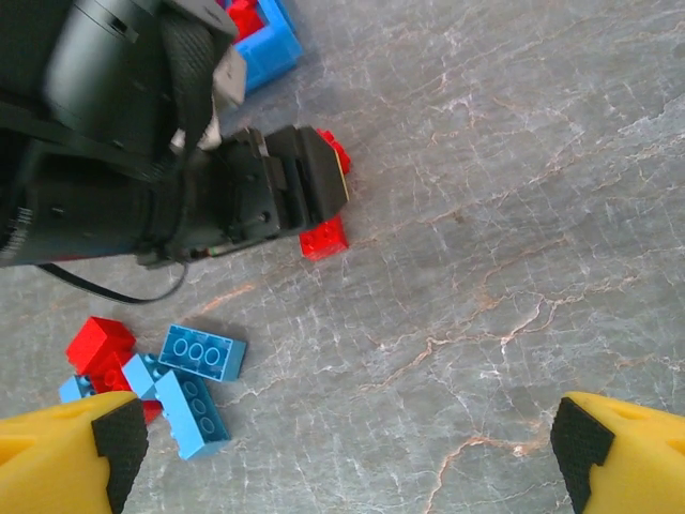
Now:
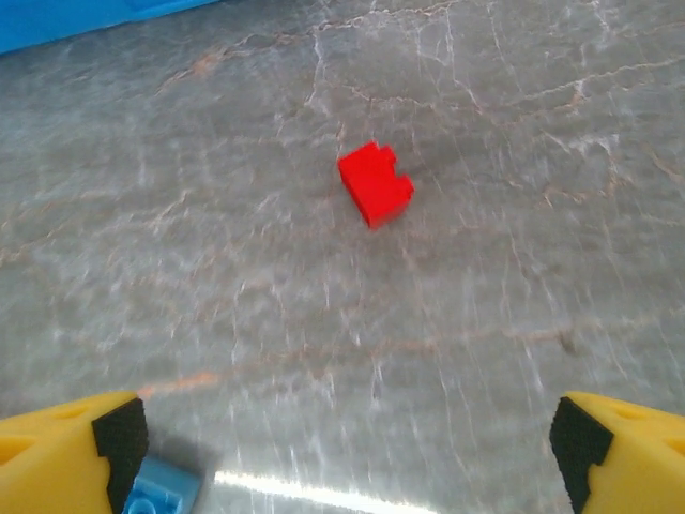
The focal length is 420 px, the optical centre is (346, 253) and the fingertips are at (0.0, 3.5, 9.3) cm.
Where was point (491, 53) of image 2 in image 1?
[391, 75]
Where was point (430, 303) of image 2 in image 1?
[371, 214]
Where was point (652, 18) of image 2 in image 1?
[480, 31]
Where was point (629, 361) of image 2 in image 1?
[501, 219]
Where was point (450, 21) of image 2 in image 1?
[366, 67]
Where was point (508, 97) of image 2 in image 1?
[403, 94]
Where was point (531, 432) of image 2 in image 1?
[444, 276]
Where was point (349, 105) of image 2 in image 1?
[316, 123]
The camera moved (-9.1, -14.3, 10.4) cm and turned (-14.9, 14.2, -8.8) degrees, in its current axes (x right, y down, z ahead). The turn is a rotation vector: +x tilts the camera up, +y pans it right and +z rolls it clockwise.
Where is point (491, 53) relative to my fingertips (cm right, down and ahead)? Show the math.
Same point in image 1: (391, 75)
Lens distortion: small
Corrected for the turn = (391, 75) rotated by (14.9, -14.2, 8.8) degrees = (325, -70)
Disparity in x = 325 - 491 = -166 px
Pixels from centre = 325 - 346 = -21 px
Depth = (focal length · move right - pixels from centre · move ahead) / disparity = (420 · (-9.1) - (-21) · 10.4) / (-166) = (-3822 - (-218.4)) / (-166) = -3603.6 / (-166) = 21.7 cm
Right of the camera ≈ 7.6 cm
Down from the camera ≈ -10.5 cm
From the fingertips = (right, down, depth) - fingertips = (7.6, -10.5, 21.7) - (0.0, 3.5, 9.3) = (7.6, -14.0, 12.4) cm
Would the fingertips close on that exact spot? no
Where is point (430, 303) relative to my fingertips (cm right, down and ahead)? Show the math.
Same point in image 1: (371, 214)
Lens distortion: small
Corrected for the turn = (371, 214) rotated by (14.9, -14.2, 8.8) degrees = (279, 93)
Disparity in y = 93 - 303 = -210 px
Pixels from centre = 93 - 253 = -160 px
Depth = (focal length · move down - pixels from centre · move ahead) / disparity = (420 · (-14.3) - (-160) · 10.4) / (-210) = (-6006 - (-1664)) / (-210) = -4342 / (-210) = 20.7 cm
Right of the camera = (x - centre x) · depth / focal length = (430 - 346) · 20.7 / 420 = 4.1 cm
Down from the camera = (y - centre y) · depth / focal length = (303 - 253) · 20.7 / 420 = 2.5 cm
From the fingertips = (right, down, depth) - fingertips = (4.1, 2.5, 20.7) - (0.0, 3.5, 9.3) = (4.1, -1.0, 11.4) cm
Would the fingertips close on that exact spot? no
